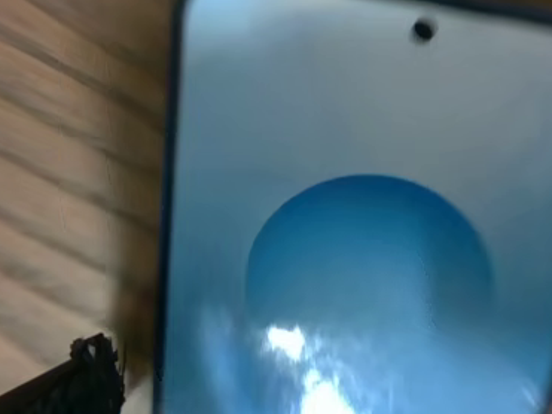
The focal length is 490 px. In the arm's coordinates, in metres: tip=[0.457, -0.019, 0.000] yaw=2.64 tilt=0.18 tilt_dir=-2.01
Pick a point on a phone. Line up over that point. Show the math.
Phone: pixel (411, 125)
Going straight down, the gripper lands at: (342, 386)
Error right in the image ≈ 0.011 m
Error up in the image ≈ 0.051 m
Image right, in the arm's axes = (cos(yaw), sin(yaw)) = (cos(2.64), sin(2.64)) = (-0.877, 0.481)
Image up, in the arm's axes = (-sin(yaw), cos(yaw)) = (-0.481, -0.877)
Move = error right * image right + error up * image up = 0.011 * (-0.877, 0.481) + 0.051 * (-0.481, -0.877) = (-0.034, -0.039) m
Goal = tip + move = (0.457, -0.019) + (-0.034, -0.039) = (0.423, -0.058) m
Length of the move = sqrt((-0.034)^2 + (-0.039)^2) = 0.052 m
Lined up to begin with (within 0.02 m)? 0.052 >= 0.02, so no
